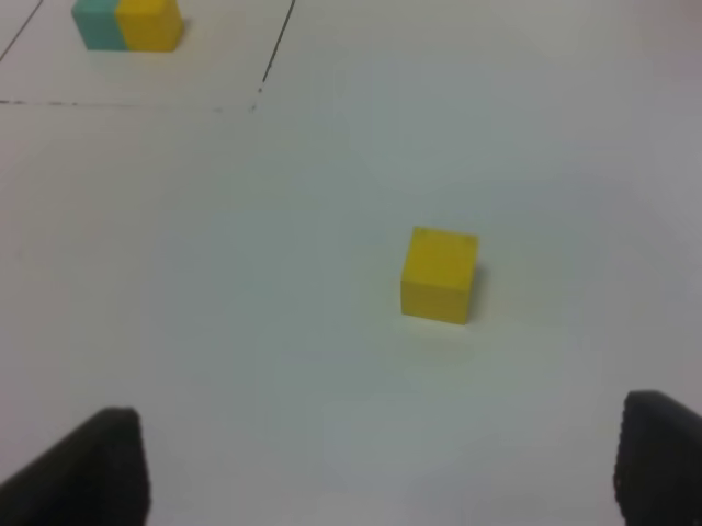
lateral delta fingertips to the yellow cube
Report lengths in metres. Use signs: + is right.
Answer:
0.055
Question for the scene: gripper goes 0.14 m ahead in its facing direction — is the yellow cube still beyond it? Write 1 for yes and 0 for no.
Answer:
1
